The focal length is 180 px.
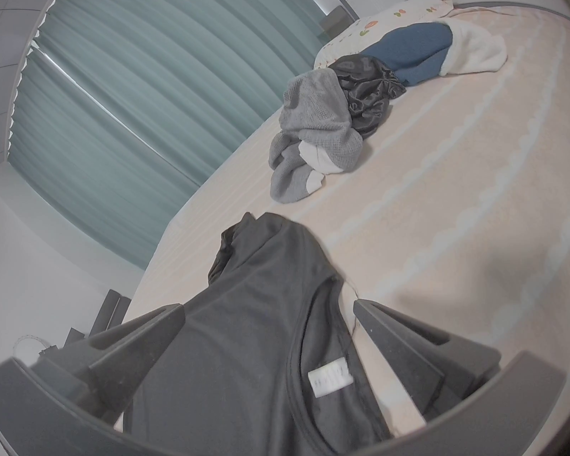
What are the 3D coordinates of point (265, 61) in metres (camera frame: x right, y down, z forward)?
(-0.108, -1.181, 1.010)

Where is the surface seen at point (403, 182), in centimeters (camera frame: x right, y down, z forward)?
(13.0, -4.7, 18.2)

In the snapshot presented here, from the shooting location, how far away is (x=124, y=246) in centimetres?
175.2

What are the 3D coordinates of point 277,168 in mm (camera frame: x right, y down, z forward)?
(-13, -111, 338)

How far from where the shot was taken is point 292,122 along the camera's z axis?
0.29 metres

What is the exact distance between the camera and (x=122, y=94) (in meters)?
0.88

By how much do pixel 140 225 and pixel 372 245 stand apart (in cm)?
220.4

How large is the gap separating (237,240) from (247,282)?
0.339 feet

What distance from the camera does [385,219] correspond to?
0.18 meters

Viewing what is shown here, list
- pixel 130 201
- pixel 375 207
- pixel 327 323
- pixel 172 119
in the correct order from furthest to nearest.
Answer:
pixel 130 201 → pixel 172 119 → pixel 375 207 → pixel 327 323

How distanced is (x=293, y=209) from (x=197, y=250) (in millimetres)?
334

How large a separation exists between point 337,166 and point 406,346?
23.2 centimetres

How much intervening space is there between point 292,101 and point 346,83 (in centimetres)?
11.0

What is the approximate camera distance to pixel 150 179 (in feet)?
4.53

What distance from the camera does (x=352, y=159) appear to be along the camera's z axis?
0.742ft

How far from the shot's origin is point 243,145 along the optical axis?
1042mm

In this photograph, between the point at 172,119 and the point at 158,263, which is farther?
the point at 172,119

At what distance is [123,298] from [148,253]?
0.64m

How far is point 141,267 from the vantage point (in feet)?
6.68

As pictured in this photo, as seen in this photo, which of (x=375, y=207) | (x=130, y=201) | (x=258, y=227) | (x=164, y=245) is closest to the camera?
(x=375, y=207)

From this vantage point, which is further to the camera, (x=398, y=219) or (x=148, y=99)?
(x=148, y=99)

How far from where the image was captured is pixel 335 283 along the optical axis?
0.547 ft

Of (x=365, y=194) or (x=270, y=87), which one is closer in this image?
(x=365, y=194)
